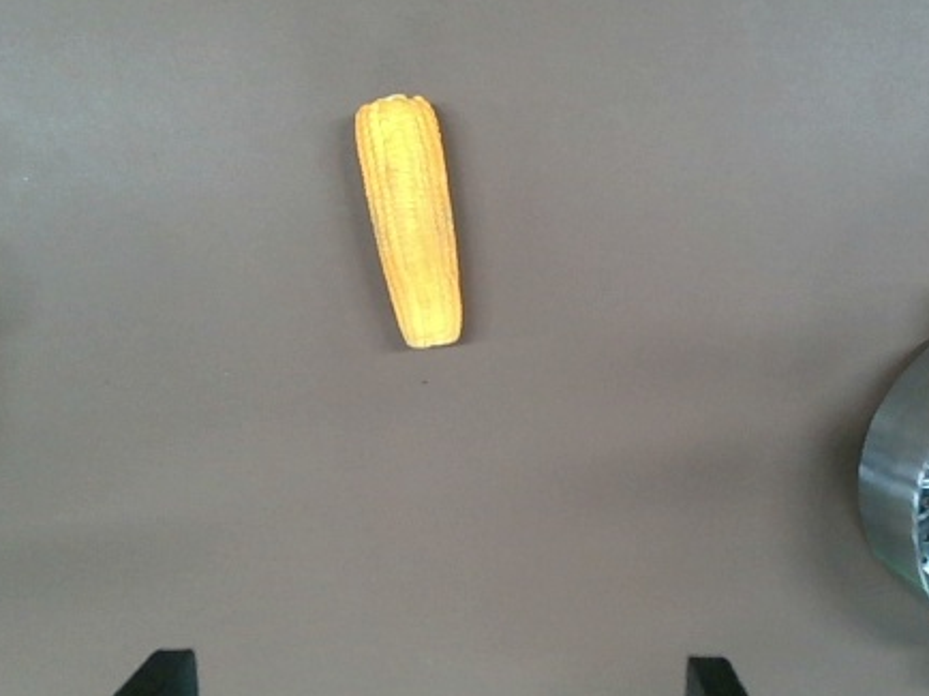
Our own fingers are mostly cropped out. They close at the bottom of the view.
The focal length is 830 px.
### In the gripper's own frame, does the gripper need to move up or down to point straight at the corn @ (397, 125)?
Up.

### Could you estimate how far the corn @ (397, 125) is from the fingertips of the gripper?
Around 38.9 cm.

